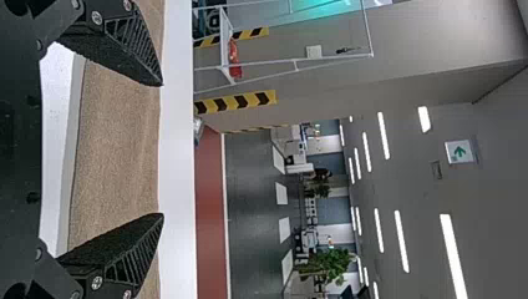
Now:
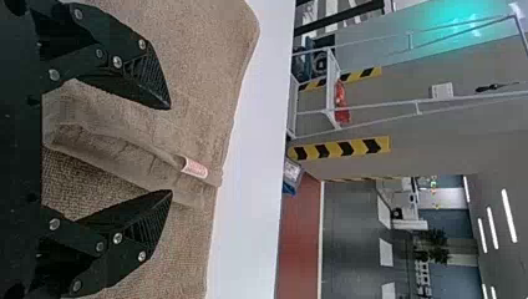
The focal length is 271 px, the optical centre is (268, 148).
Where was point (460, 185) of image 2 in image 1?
[337, 132]
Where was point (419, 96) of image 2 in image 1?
[297, 55]
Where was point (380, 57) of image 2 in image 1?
[267, 19]
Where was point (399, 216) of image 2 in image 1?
[291, 162]
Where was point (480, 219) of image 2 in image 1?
[350, 158]
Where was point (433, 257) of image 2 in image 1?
[318, 193]
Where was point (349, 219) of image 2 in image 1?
[248, 167]
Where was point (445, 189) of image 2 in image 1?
[326, 137]
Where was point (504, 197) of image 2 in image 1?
[365, 138]
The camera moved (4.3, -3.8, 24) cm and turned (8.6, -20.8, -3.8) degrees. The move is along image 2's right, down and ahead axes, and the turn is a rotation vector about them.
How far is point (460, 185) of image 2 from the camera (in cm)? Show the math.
Same point in image 1: (337, 132)
Lens distortion: small
With the camera's turn undone = (337, 132) rotated by (-8.6, 20.8, 3.8) degrees = (459, 183)
Parallax in y = 183 - 185 = -2 px, too small to triangulate
Depth: about 1127.4 cm
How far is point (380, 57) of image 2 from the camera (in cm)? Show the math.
Same point in image 1: (267, 19)
Lens distortion: small
With the camera's turn undone = (267, 19) rotated by (-8.6, 20.8, 3.8) degrees = (374, 63)
Parallax in x = 374 - 380 = -6 px, too small to triangulate
Depth: about 217.3 cm
